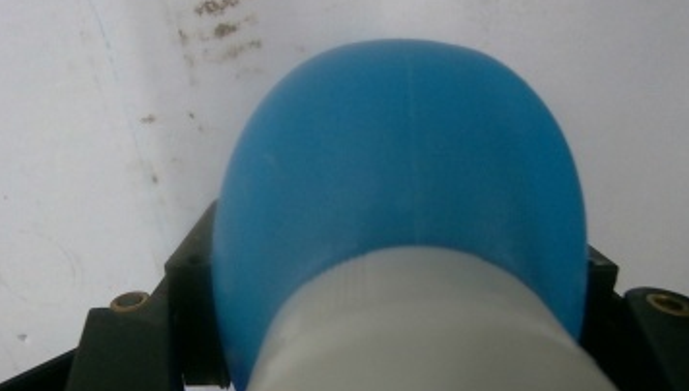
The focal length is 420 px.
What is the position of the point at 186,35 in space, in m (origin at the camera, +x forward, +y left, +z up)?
(0.199, 0.075, 0.076)

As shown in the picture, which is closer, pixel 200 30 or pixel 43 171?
pixel 200 30

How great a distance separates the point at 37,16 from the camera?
0.651 ft

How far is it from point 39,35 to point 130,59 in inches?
1.82

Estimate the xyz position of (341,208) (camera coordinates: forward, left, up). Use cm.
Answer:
(8.2, 0.1, -0.2)

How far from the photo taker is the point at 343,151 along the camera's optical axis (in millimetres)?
84

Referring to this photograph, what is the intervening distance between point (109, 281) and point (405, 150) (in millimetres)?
226

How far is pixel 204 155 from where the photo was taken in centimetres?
21.6

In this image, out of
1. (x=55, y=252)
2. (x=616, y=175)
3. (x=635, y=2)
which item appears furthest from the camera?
(x=55, y=252)

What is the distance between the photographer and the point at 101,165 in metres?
0.22

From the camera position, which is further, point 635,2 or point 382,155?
point 635,2

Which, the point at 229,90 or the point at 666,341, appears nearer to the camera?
the point at 666,341

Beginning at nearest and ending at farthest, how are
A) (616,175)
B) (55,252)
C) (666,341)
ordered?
(666,341)
(616,175)
(55,252)

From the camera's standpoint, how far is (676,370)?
69mm

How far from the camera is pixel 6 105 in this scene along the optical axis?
212mm

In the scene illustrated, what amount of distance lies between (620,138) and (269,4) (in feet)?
0.58

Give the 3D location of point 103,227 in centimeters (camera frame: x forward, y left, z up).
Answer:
(23.1, 13.6, -1.8)

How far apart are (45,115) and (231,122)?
9.9cm

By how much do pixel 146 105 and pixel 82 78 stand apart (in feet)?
0.11

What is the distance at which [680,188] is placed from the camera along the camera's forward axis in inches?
8.33

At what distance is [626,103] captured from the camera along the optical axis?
0.657 feet

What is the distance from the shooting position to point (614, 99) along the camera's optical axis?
20.0cm

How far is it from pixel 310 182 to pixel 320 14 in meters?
0.14
